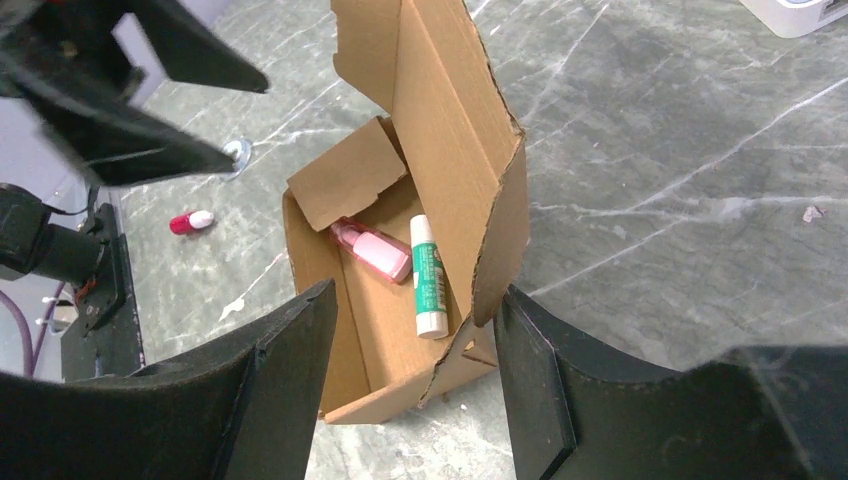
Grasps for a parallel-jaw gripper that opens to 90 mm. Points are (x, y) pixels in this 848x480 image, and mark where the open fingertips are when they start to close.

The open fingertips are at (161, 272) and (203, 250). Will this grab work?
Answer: No

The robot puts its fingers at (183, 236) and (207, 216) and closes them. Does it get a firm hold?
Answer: No

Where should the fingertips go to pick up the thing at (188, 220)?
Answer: [[188, 245], [202, 207]]

